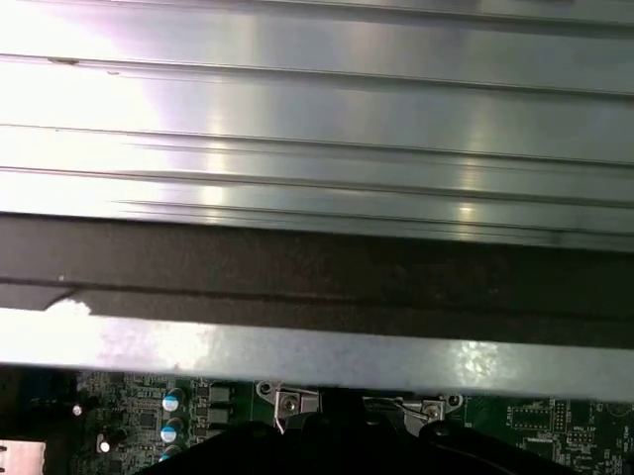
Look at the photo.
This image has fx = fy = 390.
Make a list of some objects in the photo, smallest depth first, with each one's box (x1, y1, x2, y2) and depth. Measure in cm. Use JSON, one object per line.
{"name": "silver metal bar", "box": [0, 308, 634, 401], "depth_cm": 4.7}
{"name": "blue-topped capacitor", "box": [160, 418, 183, 443], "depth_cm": 18.7}
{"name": "blue-topped capacitor", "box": [162, 388, 185, 412], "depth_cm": 18.7}
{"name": "blue-topped capacitor", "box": [159, 445, 181, 461], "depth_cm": 19.2}
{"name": "green circuit board", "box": [69, 372, 634, 475], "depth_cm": 19.6}
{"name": "silver metal panel", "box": [0, 2, 634, 94], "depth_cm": 20.5}
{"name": "silver metal bar", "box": [0, 62, 634, 163], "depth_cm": 20.8}
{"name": "silver metal bar", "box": [0, 127, 634, 207], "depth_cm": 21.4}
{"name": "silver metal bar", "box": [0, 172, 634, 234], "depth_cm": 21.7}

